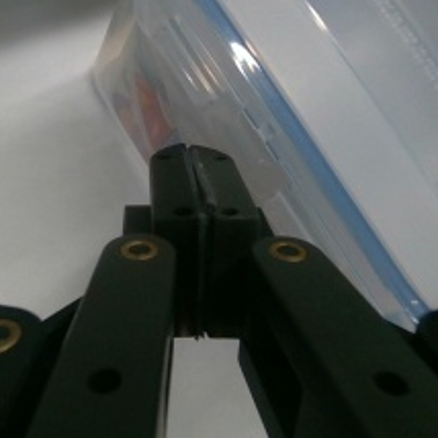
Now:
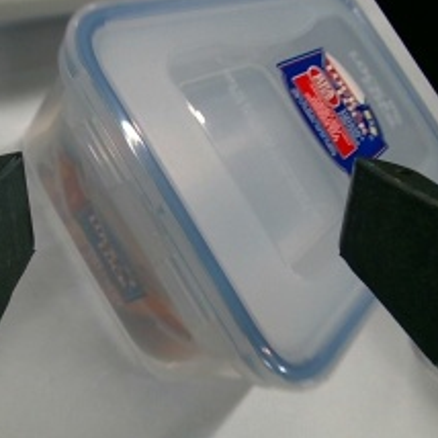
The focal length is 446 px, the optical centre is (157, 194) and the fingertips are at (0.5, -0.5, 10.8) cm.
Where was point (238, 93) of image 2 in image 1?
out of view
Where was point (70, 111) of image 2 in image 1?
[147, 14]
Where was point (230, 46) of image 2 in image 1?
out of view
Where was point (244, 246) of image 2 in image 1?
[385, 170]
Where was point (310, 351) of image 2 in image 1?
out of view
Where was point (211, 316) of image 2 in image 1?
[340, 260]
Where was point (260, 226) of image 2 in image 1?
[401, 145]
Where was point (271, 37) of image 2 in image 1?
out of view
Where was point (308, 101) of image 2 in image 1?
out of view
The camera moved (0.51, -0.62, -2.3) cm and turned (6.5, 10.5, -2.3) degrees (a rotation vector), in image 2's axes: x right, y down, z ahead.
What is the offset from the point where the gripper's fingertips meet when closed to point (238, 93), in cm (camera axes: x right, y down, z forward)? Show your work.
In image 1: out of view, so can't triangulate
Depth ≈ 14.4 cm
Right of the camera = (x − centre x) × depth / focal length = (238 − 157) × 14.4 / 446 = 2.6 cm
Down from the camera = (y − centre y) × depth / focal length = (93 − 194) × 14.4 / 446 = -3.3 cm
From the fingertips = (right, down, depth) − fingertips = (2.6, -3.3, 14.4) − (0.5, -0.5, 10.8) = (2.1, -2.8, 3.6) cm
Between the fingers? no
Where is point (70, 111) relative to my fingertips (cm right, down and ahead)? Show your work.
In image 1: (147, 14)
Lens distortion: small
With the camera's turn undone = (147, 14) rotated by (-6.5, -10.5, 2.3) degrees = (72, 66)
Parallax in y = 66 − 111 = -45 px
Pixels from centre = 66 − 194 = -128 px
Depth = (focal length × move down − pixels from centre × move ahead) / parallax = (446 × (-0.62) − (-128) × (-2.3)) / (-45) = (-276.52 − 294.4) / (-45) = -570.92 / (-45) = 12.7 cm
Right of the camera = (x − centre x) × depth / focal length = (70 − 157) × 12.7 / 446 = -2.5 cm
Down from the camera = (y − centre y) × depth / focal length = (111 − 194) × 12.7 / 446 = -2.4 cm
From the fingertips = (right, down, depth) − fingertips = (-2.5, -2.4, 12.7) − (0.5, -0.5, 10.8) = (-3.0, -1.9, 1.9) cm
Between the fingers? no
